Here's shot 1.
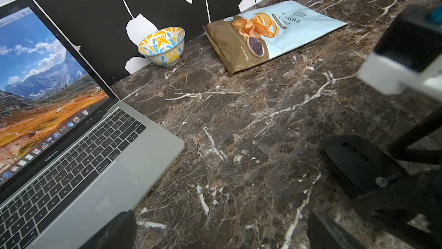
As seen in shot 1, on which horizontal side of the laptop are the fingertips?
Right
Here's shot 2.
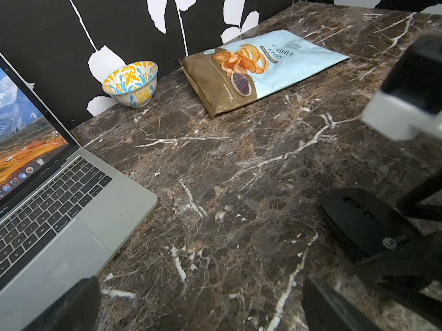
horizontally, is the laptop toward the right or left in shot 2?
Left
